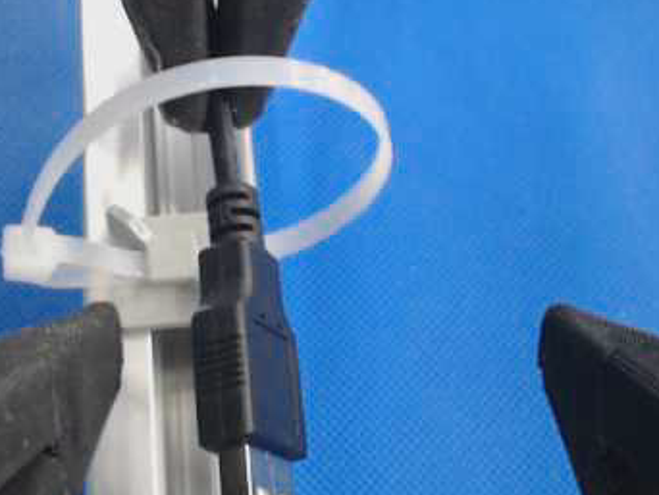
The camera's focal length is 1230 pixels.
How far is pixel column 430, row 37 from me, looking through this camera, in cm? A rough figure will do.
27 cm.
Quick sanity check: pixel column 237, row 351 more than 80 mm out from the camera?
yes
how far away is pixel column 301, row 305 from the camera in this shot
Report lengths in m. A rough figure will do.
It's about 0.23 m away.
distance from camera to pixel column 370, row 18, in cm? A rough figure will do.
27 cm, roughly.
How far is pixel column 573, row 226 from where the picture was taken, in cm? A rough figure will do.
Roughly 25 cm.
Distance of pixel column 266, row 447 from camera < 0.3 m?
yes
